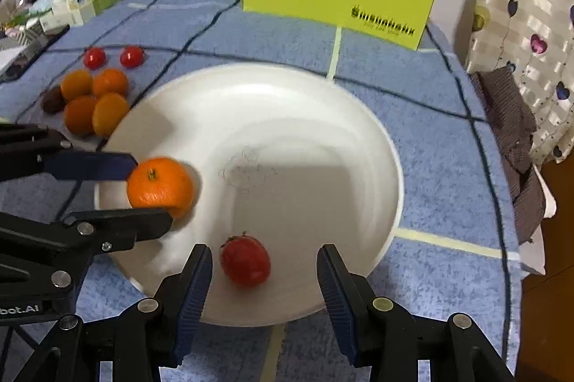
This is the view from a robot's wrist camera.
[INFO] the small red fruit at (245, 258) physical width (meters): 0.023
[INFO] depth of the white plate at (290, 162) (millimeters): 190
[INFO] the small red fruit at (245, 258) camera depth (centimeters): 12.9
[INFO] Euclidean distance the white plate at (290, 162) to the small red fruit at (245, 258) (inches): 3.3
